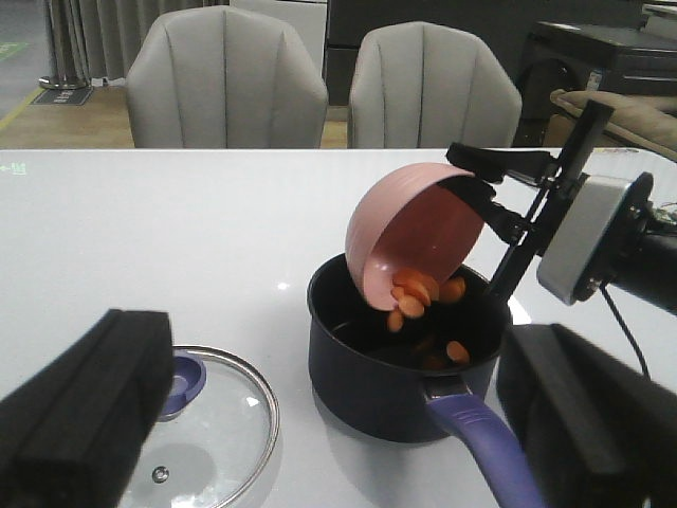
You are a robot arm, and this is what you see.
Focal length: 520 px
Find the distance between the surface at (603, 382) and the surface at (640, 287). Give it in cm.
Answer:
about 27.0 centimeters
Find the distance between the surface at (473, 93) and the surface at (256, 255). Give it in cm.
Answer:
about 98.8 centimeters
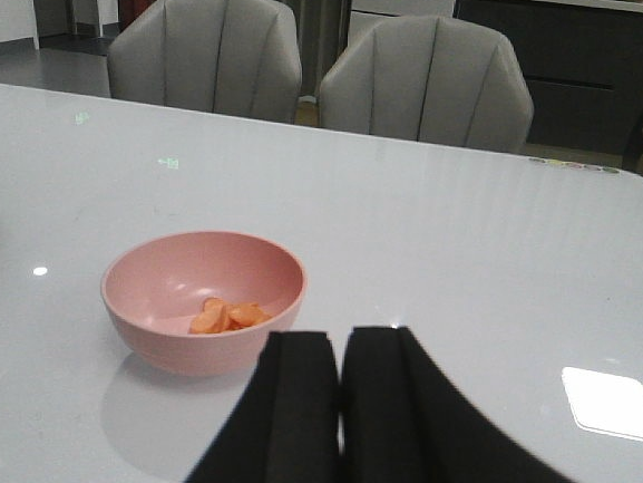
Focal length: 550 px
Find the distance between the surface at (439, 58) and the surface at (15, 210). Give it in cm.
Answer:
about 100.3 centimeters
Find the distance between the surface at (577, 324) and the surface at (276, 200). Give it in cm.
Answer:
about 34.1 centimeters
